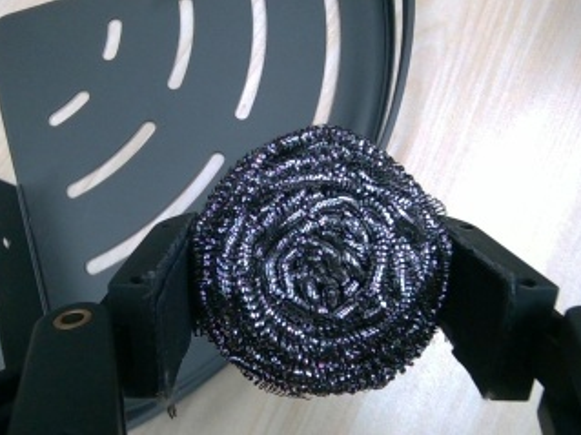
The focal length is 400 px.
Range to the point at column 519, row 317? I'd say 72 millimetres.
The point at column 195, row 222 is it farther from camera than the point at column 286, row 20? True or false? false
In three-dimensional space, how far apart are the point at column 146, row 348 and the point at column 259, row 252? My estimate is 28 millimetres.
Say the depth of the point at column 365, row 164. It's about 87 millimetres away.
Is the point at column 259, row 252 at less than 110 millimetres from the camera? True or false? true
